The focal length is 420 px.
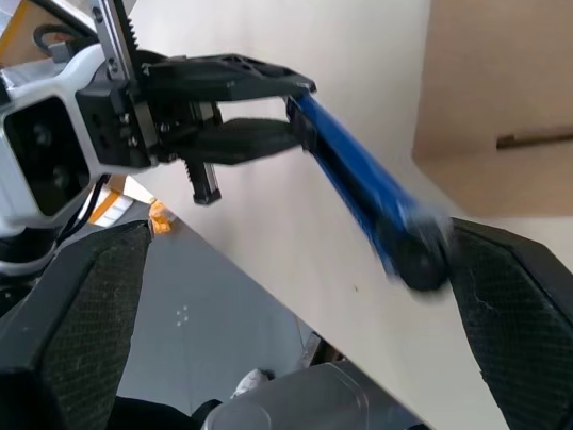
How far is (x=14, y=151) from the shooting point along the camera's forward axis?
0.138m

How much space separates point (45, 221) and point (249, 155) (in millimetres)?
82

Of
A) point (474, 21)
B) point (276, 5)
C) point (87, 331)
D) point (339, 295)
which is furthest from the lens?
point (276, 5)

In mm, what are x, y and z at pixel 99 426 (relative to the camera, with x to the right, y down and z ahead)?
(-32, 36, 72)

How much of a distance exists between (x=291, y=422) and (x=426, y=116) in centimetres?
33.0

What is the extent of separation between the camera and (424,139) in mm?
163

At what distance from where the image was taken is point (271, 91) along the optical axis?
0.156 meters

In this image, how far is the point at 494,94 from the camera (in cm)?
14.4

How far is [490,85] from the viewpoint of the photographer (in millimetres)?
146

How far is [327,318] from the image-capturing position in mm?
231

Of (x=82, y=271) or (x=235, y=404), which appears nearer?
(x=82, y=271)

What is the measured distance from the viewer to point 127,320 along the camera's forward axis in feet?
0.278

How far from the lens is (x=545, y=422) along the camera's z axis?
0.067m

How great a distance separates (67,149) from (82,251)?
0.104 meters

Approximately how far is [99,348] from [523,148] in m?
0.146

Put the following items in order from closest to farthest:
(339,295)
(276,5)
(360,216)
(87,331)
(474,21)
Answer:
(87,331) → (360,216) → (474,21) → (339,295) → (276,5)

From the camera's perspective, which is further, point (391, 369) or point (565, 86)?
point (391, 369)

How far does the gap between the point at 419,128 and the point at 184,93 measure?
0.301ft

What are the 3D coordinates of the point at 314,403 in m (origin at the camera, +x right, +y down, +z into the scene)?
(0.027, 0.184, 0.417)

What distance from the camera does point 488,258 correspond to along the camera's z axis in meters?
0.079

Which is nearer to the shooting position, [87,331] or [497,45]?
[87,331]

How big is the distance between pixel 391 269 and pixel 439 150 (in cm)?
8.0

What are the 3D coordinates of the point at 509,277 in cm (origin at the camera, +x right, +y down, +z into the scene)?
(3.8, 1.1, 7.3)
